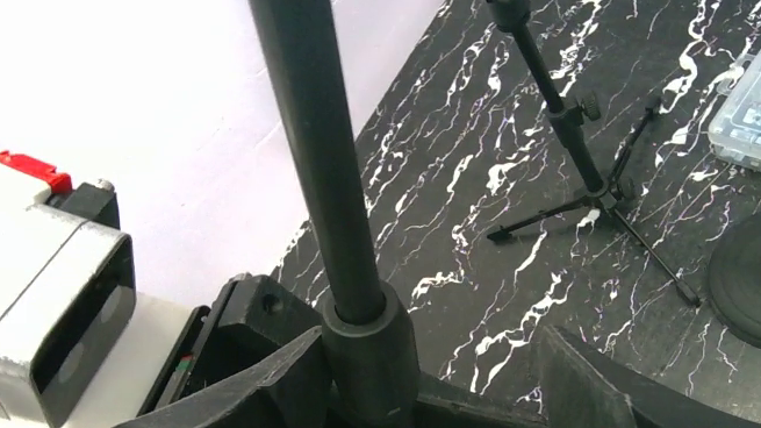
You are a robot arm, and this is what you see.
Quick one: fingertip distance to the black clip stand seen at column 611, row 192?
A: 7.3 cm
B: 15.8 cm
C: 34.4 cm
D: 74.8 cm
C: 34.4 cm

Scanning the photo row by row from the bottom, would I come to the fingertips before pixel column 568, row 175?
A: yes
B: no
A: yes

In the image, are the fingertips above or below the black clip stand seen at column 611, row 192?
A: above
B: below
B: below

